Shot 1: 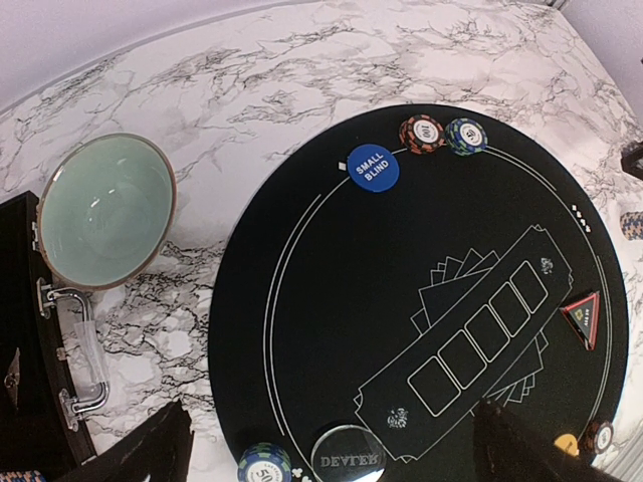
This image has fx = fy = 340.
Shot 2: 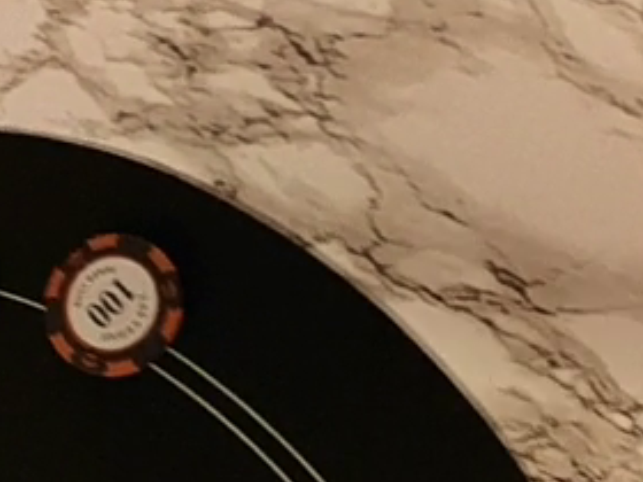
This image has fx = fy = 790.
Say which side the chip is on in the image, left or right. Left
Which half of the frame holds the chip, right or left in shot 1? Right
